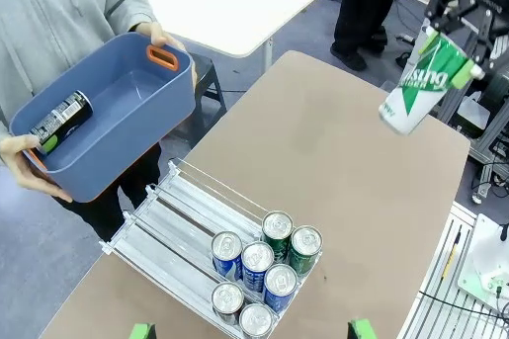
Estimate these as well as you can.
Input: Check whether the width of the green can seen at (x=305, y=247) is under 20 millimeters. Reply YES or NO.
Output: NO
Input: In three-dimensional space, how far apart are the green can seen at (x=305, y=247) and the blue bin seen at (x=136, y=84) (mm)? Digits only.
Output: 446
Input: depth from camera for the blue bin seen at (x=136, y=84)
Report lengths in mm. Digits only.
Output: 641
